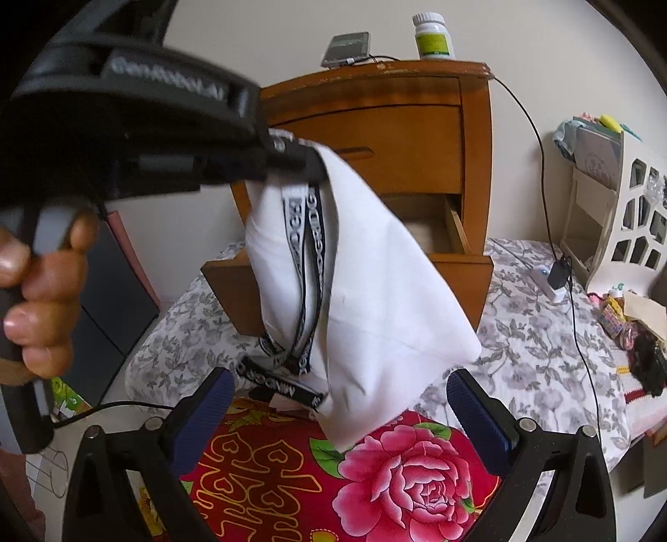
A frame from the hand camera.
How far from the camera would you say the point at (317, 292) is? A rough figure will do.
5 inches
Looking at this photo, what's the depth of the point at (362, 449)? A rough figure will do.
8 inches
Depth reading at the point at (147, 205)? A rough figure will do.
41 inches
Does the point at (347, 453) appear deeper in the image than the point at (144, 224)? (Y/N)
N
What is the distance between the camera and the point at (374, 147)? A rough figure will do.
14 inches
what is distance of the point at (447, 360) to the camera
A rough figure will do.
6 inches
